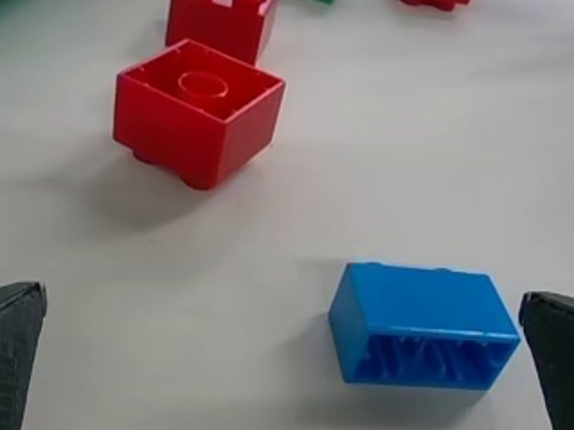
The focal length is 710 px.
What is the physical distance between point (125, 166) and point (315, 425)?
0.293 ft

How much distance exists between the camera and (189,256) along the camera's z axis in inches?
6.50

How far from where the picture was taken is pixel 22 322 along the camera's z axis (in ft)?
0.297

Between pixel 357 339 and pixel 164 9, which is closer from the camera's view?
pixel 357 339

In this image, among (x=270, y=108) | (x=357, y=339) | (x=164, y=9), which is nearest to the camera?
(x=357, y=339)

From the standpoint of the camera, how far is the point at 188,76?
0.612ft

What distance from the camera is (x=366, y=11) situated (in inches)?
12.09

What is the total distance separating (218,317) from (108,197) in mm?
47

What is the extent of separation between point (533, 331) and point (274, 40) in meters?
0.188

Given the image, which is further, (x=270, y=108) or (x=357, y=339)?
(x=270, y=108)

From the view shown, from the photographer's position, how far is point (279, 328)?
153 mm

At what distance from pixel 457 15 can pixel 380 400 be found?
22.9cm

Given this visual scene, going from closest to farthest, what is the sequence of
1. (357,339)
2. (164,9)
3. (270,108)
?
1. (357,339)
2. (270,108)
3. (164,9)

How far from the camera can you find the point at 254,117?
18.4cm

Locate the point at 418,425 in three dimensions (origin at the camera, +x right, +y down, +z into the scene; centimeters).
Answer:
(2.6, 4.2, 13.9)

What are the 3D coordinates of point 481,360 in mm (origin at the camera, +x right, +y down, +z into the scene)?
(39, 30, 145)

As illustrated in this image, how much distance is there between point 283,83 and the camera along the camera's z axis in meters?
0.191

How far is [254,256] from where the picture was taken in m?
0.170

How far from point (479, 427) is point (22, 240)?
0.106 metres

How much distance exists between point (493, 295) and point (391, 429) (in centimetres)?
3.6

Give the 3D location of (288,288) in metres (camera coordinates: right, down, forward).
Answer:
(0.000, 0.017, 0.164)

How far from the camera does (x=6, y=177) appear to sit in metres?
0.173
